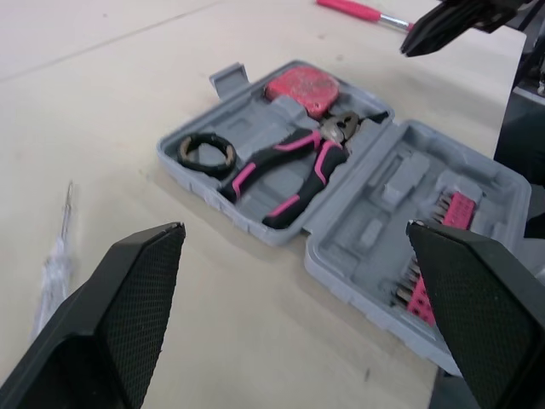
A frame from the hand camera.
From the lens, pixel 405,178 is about 10.2 inches away.
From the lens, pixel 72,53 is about 12.5 inches away.
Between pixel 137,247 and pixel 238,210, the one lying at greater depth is pixel 238,210.
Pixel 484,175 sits 11.3 inches from the camera.
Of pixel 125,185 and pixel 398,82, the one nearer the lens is pixel 125,185.
